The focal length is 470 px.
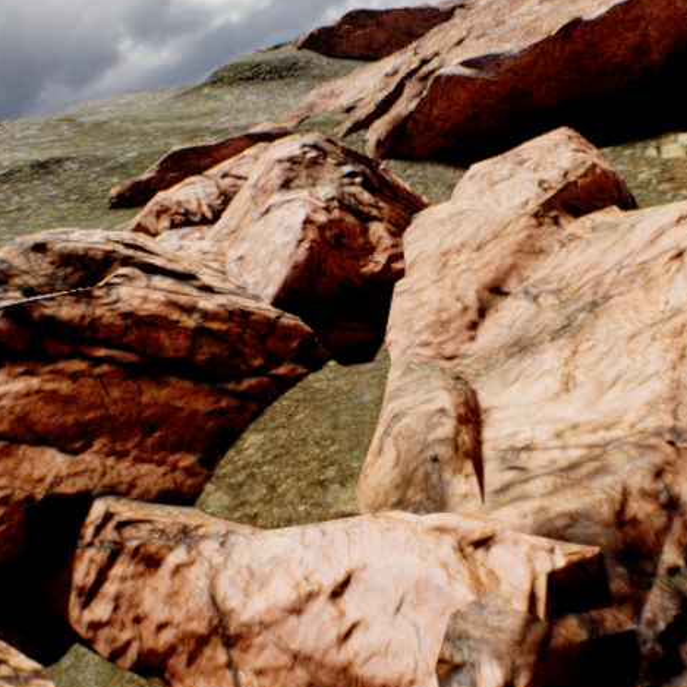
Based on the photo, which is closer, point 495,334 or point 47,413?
point 47,413

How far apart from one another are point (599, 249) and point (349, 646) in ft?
53.8

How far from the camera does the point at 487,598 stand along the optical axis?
926cm

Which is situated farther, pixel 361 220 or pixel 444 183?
pixel 444 183

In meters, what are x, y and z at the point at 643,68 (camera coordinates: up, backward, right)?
(23.56, -38.25, 25.76)

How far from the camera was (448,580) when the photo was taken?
9880 millimetres

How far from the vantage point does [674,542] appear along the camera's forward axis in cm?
951

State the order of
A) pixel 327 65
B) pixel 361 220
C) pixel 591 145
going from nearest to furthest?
pixel 361 220, pixel 591 145, pixel 327 65

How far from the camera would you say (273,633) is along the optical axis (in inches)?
436

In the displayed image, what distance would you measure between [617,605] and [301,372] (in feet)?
44.2

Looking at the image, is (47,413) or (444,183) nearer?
(47,413)

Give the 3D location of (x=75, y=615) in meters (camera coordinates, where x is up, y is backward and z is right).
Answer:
(-7.31, -13.17, -7.08)

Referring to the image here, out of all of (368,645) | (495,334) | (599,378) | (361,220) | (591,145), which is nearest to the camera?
(368,645)

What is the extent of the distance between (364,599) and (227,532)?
490 cm

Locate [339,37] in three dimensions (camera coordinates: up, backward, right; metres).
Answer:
(47.52, -74.82, -0.25)

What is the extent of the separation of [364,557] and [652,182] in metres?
28.7

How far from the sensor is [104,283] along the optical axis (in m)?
18.9

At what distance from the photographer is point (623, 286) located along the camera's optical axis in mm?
14849

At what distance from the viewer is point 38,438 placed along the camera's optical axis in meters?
15.1

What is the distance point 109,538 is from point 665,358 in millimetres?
16403

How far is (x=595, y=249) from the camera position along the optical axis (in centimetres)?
1819

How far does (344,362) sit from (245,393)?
4.22 m

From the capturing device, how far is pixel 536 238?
21.3 metres
